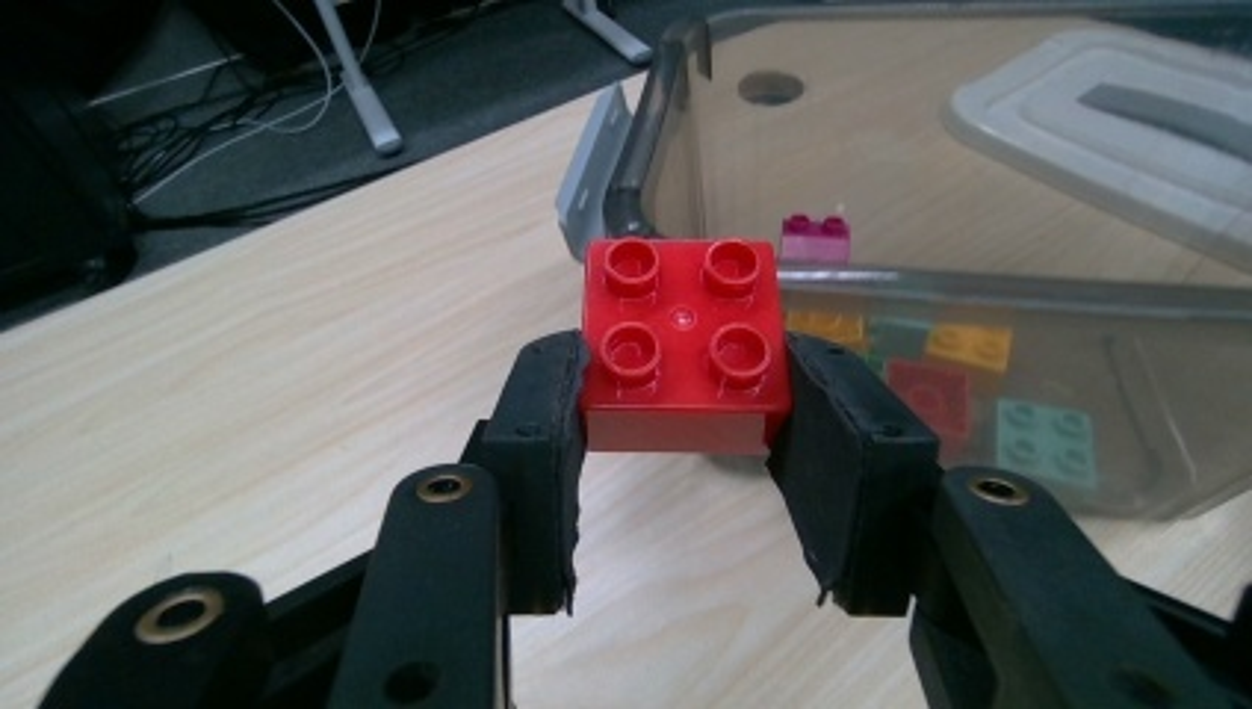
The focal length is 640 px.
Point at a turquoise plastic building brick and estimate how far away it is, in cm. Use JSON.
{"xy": [1046, 435], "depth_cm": 20.0}
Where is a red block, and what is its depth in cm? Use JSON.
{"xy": [683, 382], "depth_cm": 9.8}
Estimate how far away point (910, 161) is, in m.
0.287
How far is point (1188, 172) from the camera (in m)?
0.275
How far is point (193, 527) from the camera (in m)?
0.277
